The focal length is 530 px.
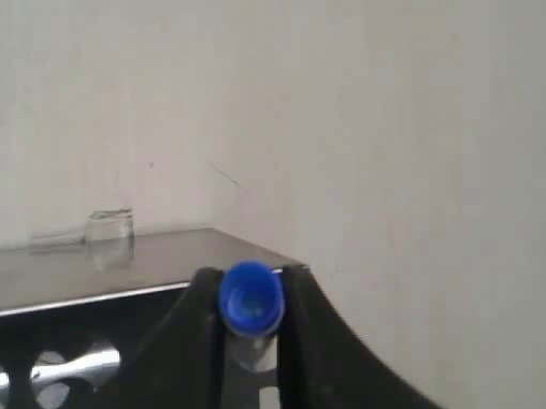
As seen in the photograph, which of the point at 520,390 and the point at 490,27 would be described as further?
the point at 520,390

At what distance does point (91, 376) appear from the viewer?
0.13m

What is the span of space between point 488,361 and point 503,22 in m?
0.19

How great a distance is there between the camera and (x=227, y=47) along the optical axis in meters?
0.23

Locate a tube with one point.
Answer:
(252, 298)

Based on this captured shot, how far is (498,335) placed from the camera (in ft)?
1.04

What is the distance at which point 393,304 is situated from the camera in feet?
0.93

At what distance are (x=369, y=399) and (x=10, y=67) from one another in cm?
18.4

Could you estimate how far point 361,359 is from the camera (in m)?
0.08

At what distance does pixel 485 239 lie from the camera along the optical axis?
1.011 ft

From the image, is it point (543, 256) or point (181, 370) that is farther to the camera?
point (543, 256)

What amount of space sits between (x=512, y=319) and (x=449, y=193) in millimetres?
87

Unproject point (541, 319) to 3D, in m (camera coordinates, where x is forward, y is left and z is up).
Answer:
(0.331, -0.160, -0.068)

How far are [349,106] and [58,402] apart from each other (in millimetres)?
187

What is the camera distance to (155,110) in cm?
22.1

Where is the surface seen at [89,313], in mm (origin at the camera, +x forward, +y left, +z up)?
(130, 45, -27)

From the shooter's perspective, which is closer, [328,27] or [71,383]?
[71,383]

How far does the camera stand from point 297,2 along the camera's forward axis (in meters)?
0.25
